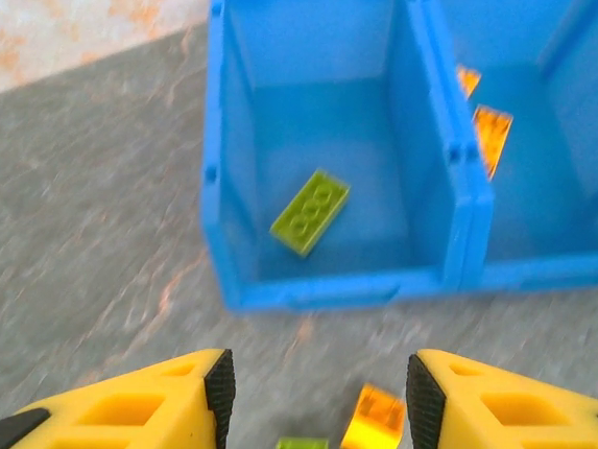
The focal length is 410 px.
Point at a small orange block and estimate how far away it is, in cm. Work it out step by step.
Location: (373, 436)
Opposite edges: (351, 421), (400, 439)
Size in the image = √((400 − 351)² + (439 − 421)²) = 52 px
Real size ≈ 3.2 cm
Distance from the camera = focal length × real size / size in the image = 410 × 3.2 / 52 = 25.2 cm
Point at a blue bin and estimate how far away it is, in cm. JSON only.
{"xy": [324, 79], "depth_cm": 39.5}
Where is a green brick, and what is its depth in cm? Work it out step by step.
Location: (305, 219)
Opposite edges: (286, 245), (334, 179)
Size in the image = √((334 − 286)² + (245 − 179)²) = 82 px
Real size ≈ 6.7 cm
Distance from the camera = focal length × real size / size in the image = 410 × 6.7 / 82 = 33.5 cm
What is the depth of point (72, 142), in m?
0.386
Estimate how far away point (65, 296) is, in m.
0.327
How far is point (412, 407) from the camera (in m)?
0.090
